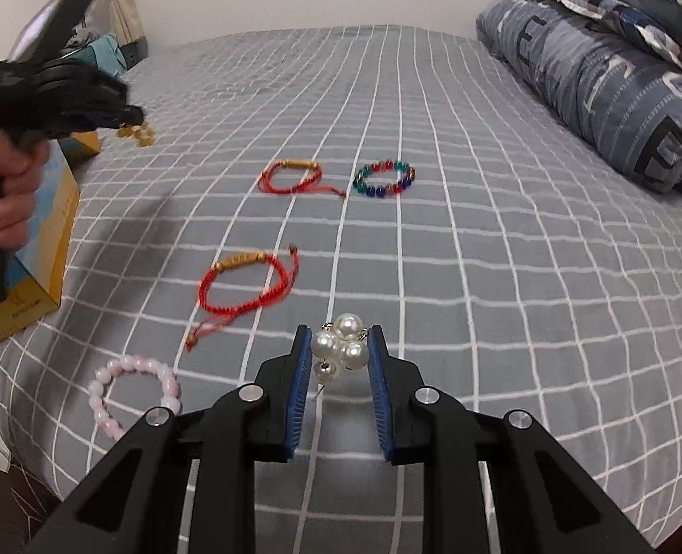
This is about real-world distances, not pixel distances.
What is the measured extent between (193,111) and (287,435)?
0.65m

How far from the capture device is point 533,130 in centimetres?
43.9

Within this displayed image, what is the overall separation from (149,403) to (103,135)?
2.225 feet

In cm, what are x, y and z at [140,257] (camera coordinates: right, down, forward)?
(-19.0, -1.7, 24.6)

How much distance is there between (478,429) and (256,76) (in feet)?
2.76

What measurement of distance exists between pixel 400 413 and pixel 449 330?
142mm

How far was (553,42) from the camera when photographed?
1.328 feet

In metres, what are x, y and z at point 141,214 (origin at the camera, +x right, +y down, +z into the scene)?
(-0.224, -0.067, 0.286)

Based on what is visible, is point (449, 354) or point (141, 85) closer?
point (449, 354)

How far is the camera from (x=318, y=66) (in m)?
0.67

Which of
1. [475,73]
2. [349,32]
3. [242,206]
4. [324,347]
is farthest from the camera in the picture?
[349,32]

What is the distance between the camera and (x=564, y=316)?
198 mm

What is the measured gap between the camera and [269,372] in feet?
0.28

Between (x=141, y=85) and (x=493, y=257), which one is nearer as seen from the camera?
(x=493, y=257)

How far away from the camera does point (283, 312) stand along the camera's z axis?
21.0 cm

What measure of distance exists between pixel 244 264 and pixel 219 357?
0.08 metres

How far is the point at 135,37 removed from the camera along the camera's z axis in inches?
31.08

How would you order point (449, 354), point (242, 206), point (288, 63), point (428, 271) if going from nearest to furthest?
point (449, 354)
point (428, 271)
point (242, 206)
point (288, 63)

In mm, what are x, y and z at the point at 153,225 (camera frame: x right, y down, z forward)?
(-194, -51, 273)

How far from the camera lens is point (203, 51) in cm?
82.0

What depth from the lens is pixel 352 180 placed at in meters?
0.31

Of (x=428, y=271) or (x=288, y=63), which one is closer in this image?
(x=428, y=271)

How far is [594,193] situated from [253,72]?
822mm
